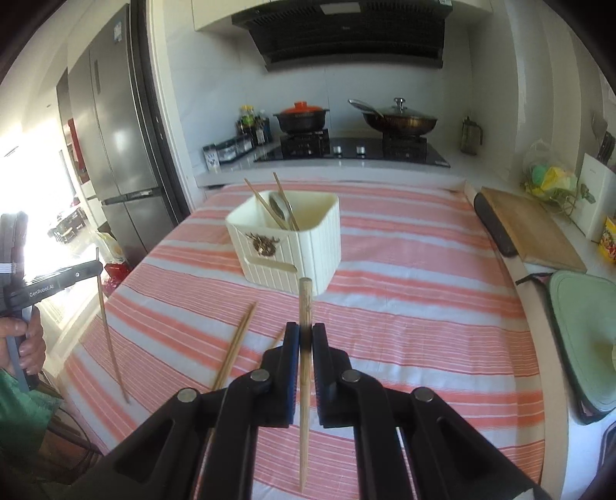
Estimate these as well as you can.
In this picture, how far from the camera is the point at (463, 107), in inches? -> 31.4 in
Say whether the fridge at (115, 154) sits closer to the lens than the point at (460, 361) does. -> No
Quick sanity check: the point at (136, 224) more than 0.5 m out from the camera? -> Yes
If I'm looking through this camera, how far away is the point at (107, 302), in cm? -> 42.3 cm
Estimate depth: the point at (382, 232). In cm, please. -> 49.1 cm
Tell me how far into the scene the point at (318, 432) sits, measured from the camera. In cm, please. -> 22.1 cm
